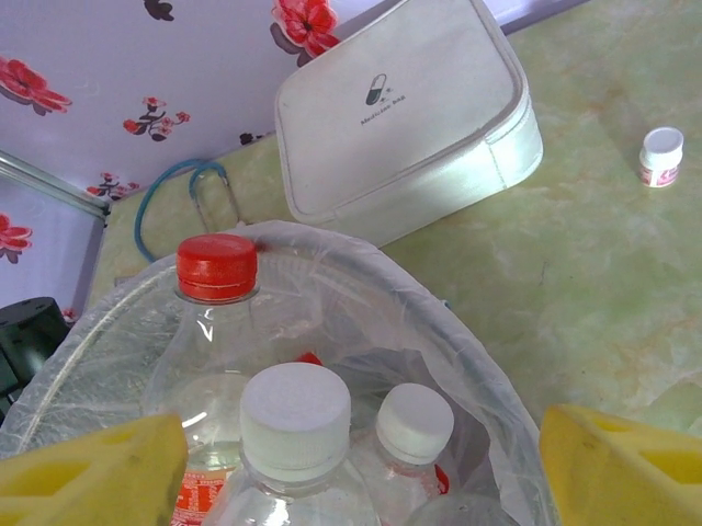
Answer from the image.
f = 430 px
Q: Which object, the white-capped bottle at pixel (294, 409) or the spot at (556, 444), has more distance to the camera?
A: white-capped bottle at pixel (294, 409)
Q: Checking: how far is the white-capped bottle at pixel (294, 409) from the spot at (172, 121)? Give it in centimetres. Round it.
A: 67
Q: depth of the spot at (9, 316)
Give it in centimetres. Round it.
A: 34
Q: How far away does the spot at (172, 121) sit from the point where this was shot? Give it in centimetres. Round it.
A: 67
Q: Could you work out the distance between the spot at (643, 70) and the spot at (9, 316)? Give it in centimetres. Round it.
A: 60
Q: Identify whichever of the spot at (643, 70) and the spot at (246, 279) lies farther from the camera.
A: spot at (643, 70)
